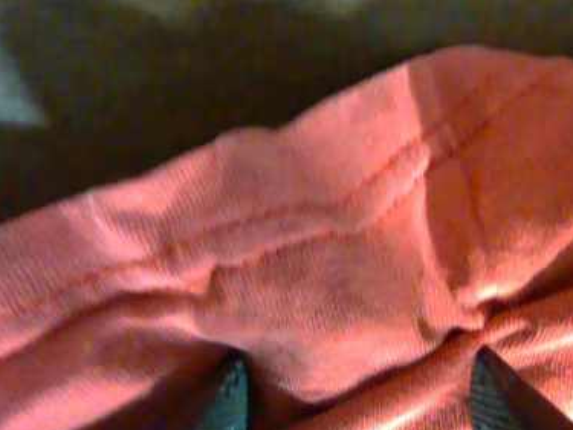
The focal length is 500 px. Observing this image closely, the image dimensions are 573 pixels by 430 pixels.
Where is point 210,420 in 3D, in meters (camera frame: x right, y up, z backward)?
(-0.011, -0.030, -0.075)

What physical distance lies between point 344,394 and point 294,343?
0.016 m

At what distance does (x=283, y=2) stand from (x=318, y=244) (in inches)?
1.77

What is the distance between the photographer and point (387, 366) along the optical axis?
94 millimetres

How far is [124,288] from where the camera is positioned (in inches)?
3.52

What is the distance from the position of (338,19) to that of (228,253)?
0.048m

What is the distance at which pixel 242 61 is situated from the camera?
97 millimetres

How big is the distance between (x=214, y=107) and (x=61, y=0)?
0.101ft

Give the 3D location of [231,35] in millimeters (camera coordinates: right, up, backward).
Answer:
(-10, 33, -94)

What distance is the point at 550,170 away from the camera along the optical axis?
0.086 meters

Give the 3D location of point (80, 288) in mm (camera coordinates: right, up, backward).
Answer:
(-34, -12, -89)

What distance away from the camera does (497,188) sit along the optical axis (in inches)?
3.47

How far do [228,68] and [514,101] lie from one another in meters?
0.056

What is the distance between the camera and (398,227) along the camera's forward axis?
9.0 centimetres

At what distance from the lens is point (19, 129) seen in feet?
0.333

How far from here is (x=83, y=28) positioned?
0.303 ft

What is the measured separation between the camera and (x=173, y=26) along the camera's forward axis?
0.305 feet
